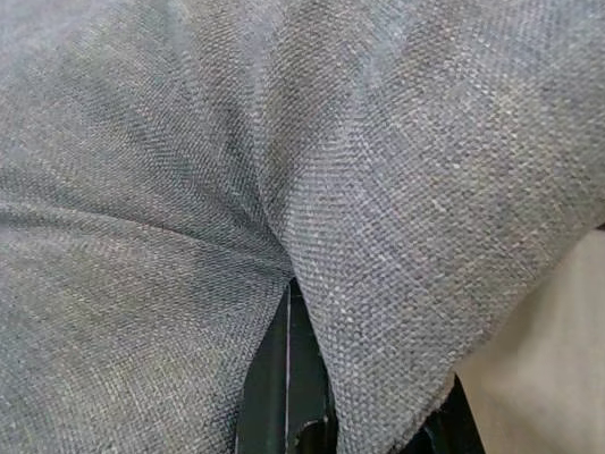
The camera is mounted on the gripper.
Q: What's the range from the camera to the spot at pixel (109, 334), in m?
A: 0.090
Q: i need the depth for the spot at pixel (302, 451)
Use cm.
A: 6.2
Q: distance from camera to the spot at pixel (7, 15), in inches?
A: 5.9
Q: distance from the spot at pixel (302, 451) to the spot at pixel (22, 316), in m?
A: 0.061
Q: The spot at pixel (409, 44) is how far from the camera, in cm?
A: 7.2
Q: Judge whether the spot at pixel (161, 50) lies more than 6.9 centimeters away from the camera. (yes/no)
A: yes
